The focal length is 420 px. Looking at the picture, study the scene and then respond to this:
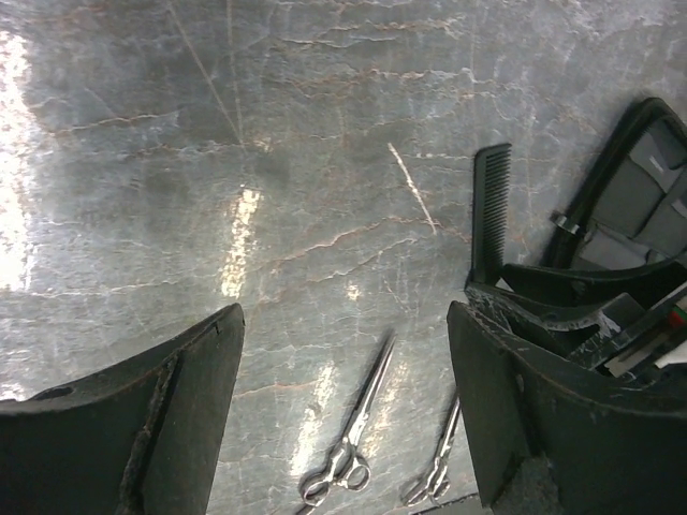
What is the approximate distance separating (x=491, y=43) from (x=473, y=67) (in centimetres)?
1.5

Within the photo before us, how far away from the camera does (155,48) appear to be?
14.9 cm

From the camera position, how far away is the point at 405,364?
0.985 feet

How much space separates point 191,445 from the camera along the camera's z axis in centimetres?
9.9

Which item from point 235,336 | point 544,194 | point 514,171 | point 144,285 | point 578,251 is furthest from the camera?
point 578,251

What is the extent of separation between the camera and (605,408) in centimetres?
5.9

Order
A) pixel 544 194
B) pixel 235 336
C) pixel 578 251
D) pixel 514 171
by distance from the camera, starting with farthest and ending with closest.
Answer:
1. pixel 578 251
2. pixel 544 194
3. pixel 514 171
4. pixel 235 336

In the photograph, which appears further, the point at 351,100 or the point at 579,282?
the point at 579,282

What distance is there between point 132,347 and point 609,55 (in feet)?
1.054

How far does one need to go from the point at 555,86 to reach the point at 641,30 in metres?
0.076

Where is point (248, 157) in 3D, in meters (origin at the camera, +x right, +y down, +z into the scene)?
(-0.044, -0.044, 0.183)

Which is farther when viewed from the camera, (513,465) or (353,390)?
(353,390)

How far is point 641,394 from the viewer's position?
0.232ft

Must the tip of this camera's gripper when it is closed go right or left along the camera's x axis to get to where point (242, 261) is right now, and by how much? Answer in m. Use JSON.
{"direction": "left", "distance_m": 0.050}

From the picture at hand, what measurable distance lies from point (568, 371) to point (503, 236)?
217 millimetres

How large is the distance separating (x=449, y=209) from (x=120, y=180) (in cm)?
17.4

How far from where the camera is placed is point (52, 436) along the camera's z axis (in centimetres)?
5.3

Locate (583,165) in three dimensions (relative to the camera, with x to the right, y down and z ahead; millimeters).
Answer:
(167, -67, 298)

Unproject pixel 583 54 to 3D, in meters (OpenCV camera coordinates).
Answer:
(0.141, -0.123, 0.250)

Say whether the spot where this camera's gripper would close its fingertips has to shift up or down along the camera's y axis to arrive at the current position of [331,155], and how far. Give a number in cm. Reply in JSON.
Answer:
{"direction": "up", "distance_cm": 6.8}

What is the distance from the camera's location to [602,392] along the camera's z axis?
7.2 centimetres

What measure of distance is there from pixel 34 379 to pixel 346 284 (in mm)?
152

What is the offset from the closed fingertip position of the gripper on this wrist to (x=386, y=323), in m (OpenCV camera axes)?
(0.026, 0.023, 0.123)

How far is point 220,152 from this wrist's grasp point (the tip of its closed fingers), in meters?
0.086

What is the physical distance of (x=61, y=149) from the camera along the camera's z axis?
14.9 cm

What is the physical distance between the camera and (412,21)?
191 millimetres

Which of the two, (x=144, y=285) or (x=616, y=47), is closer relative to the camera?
(x=144, y=285)
